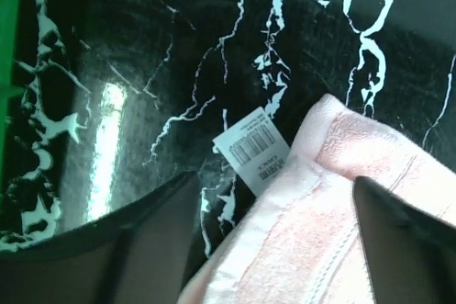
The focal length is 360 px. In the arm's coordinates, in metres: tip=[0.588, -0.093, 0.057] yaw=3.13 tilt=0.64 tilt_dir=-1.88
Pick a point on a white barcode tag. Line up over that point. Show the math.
White barcode tag: at (253, 146)
Where the gripper would land: (260, 154)
Error right in the image ~ -0.003 m
Error up in the image ~ 0.004 m
Image right, in the arm's axes = (cos(yaw), sin(yaw)) = (cos(3.13), sin(3.13)) = (-1.000, 0.012)
Image up, in the arm's axes = (-sin(yaw), cos(yaw)) = (-0.012, -1.000)
Move = error right * image right + error up * image up = -0.003 * (-1.000, 0.012) + 0.004 * (-0.012, -1.000) = (0.003, -0.004) m
Target = tip + move = (0.588, -0.093) + (0.003, -0.004) = (0.591, -0.097) m
Distance to move = sqrt(0.003**2 + (-0.004)**2) = 0.005 m
Already lined up (within 0.02 m)? 0.005 < 0.02, so yes
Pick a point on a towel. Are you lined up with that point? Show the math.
Towel: at (283, 287)
Where the gripper would land: (260, 154)
Error right in the image ~ 0.012 m
Error up in the image ~ -0.077 m
Image right, in the arm's axes = (cos(yaw), sin(yaw)) = (cos(3.13), sin(3.13)) = (-1.000, 0.012)
Image up, in the arm's axes = (-sin(yaw), cos(yaw)) = (-0.012, -1.000)
Move = error right * image right + error up * image up = 0.012 * (-1.000, 0.012) + (-0.077) * (-0.012, -1.000) = (-0.011, 0.077) m
Target = tip + move = (0.588, -0.093) + (-0.011, 0.077) = (0.577, -0.016) m
Distance to move = sqrt((-0.011)**2 + 0.077**2) = 0.078 m
Lined up (within 0.02 m)? 0.078 >= 0.02, so no
